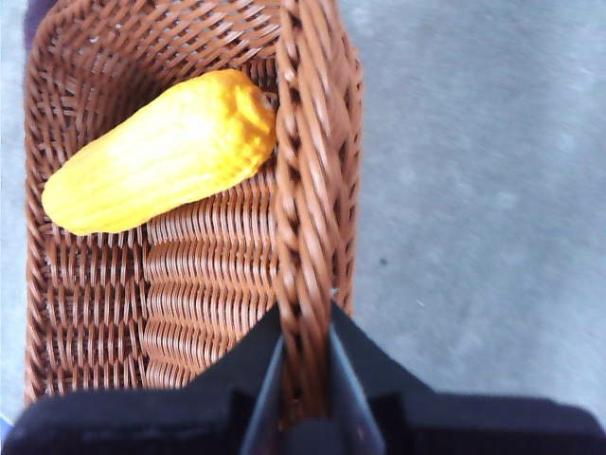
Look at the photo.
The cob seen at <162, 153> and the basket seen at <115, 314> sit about 11 cm from each other.
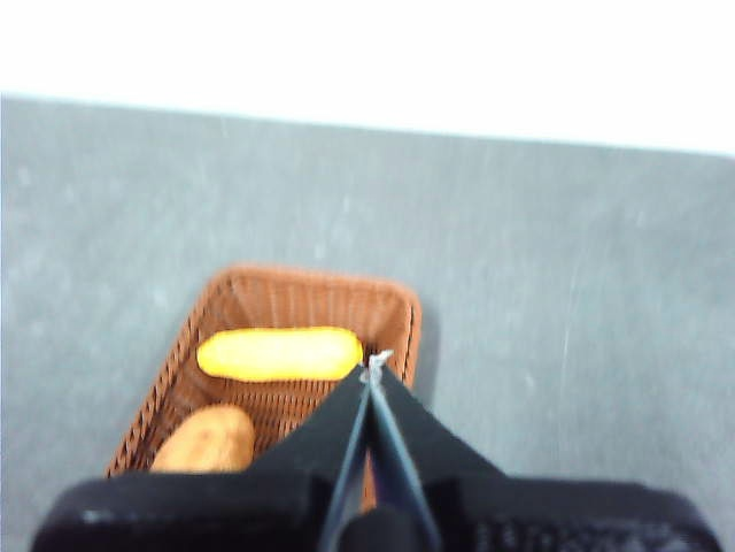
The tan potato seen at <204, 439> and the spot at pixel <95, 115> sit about 61 cm from each other.
